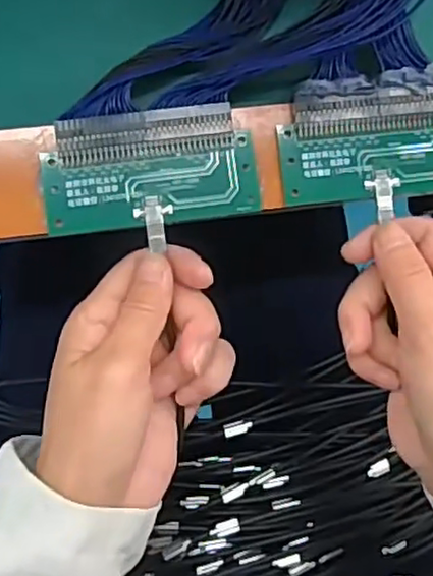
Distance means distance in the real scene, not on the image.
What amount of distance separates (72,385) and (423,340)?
149 millimetres

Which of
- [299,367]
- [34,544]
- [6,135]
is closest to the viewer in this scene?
[34,544]

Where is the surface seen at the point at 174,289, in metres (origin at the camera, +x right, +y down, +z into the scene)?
(-0.019, 0.000, 0.303)

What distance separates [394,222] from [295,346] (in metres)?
0.155

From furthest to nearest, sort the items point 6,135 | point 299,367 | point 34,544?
point 299,367, point 6,135, point 34,544

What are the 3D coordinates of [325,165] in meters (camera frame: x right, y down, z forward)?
(0.052, -0.059, 0.311)

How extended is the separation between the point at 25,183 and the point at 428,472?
224mm

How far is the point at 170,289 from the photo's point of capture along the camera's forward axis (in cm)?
29.9

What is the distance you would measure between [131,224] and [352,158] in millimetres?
109

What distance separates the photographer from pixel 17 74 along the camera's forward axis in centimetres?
32.5

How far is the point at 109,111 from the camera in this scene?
29.6 centimetres

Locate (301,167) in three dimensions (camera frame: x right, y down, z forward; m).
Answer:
(0.040, -0.057, 0.310)

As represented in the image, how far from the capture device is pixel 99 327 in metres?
0.295

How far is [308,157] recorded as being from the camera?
30.9cm

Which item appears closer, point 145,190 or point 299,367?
point 145,190

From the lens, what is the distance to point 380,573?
432 millimetres

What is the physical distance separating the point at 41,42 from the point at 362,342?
21.6 centimetres

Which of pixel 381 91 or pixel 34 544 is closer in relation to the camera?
pixel 34 544

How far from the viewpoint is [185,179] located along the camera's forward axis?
0.304 m

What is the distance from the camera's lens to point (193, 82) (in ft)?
0.994

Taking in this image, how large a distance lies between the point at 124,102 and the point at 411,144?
139 millimetres

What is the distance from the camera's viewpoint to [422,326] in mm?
285

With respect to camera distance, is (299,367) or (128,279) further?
(299,367)
